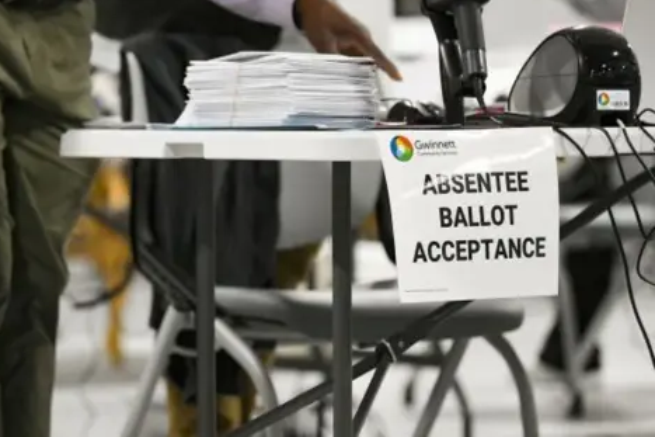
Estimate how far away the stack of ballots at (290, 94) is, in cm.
636.6
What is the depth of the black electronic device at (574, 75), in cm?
633.4
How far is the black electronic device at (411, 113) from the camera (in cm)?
657.5
